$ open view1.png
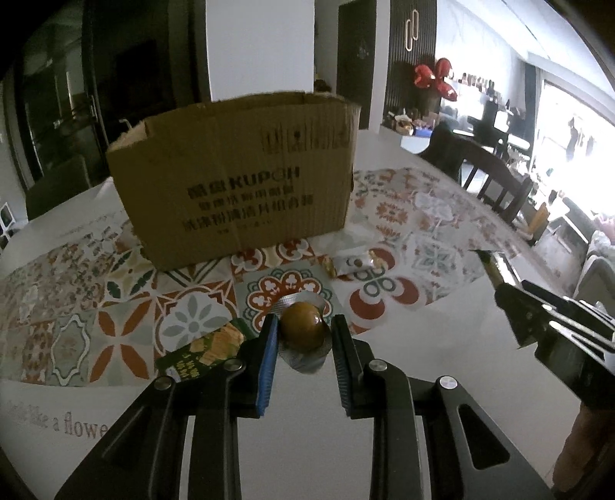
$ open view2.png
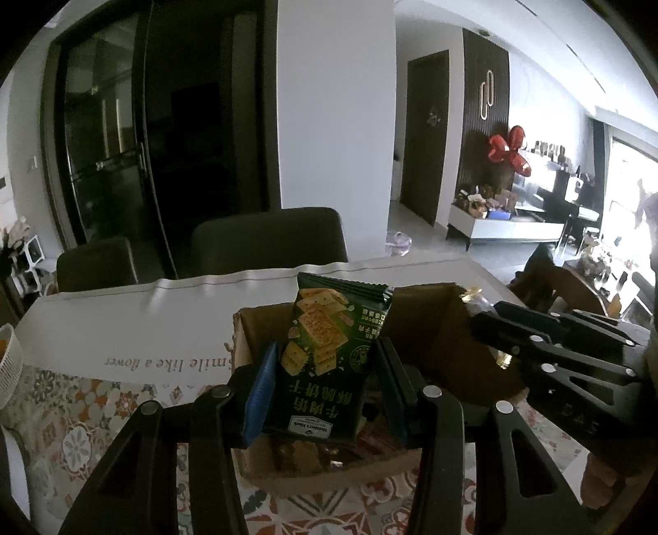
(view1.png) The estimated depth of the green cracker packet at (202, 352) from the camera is 16 centimetres.
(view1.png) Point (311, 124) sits 18 centimetres from the camera.
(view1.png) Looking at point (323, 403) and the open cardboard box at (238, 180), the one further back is the open cardboard box at (238, 180).
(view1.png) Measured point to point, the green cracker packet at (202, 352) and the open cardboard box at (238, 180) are 15 centimetres apart.
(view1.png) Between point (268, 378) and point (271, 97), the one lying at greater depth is point (271, 97).
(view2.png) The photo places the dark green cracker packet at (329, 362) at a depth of 11 centimetres.
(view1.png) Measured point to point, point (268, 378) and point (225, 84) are 139 centimetres apart.
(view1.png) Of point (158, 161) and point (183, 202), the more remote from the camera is point (183, 202).
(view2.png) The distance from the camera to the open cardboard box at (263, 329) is 23 centimetres.
